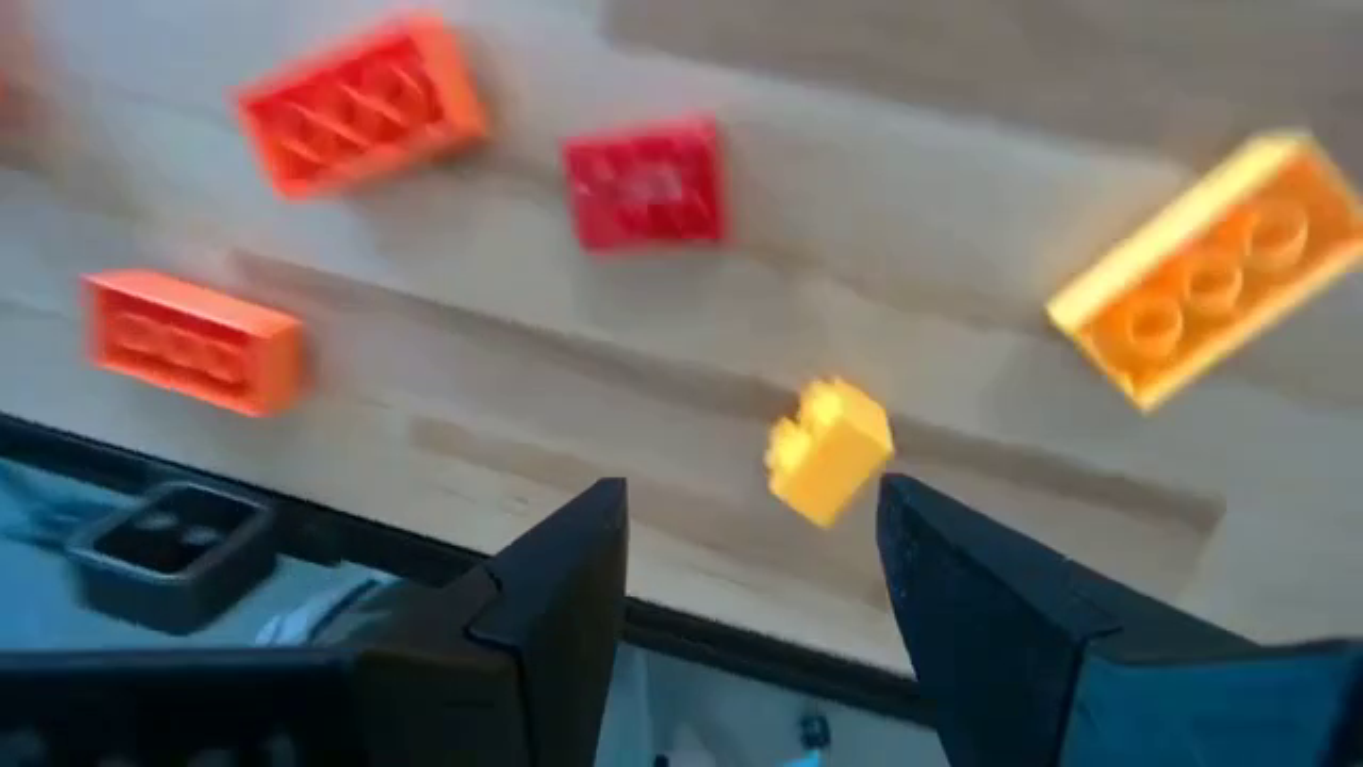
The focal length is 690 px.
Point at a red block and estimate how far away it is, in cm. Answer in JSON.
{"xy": [646, 182], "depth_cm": 19.3}
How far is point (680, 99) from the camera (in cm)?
19.8
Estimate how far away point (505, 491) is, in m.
0.25
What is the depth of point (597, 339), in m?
0.23
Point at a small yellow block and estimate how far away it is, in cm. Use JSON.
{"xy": [827, 446], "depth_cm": 19.2}
